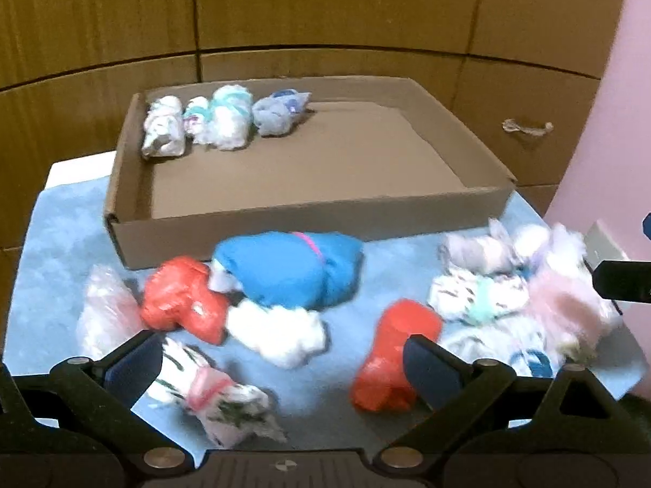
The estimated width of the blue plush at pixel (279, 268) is 40 mm.
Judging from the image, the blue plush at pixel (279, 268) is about 73 mm long.
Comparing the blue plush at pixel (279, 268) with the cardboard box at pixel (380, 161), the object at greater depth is the cardboard box.
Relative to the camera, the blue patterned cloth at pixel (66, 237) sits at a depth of 281 mm.
